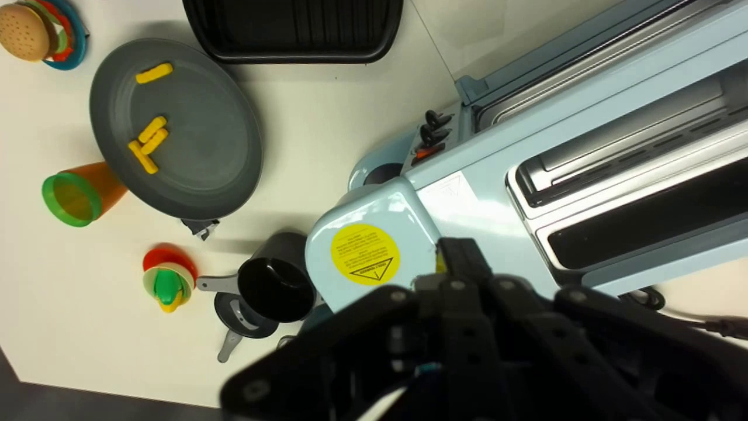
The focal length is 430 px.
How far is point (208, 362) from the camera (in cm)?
82.4
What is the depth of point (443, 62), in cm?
49.7
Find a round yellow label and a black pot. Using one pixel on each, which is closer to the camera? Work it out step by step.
Round yellow label: at (366, 255), depth ≈ 38.8 cm
Black pot: at (277, 280), depth ≈ 67.2 cm
Compare the depths: 38.8 < 67.2
Answer: round yellow label
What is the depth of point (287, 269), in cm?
66.7
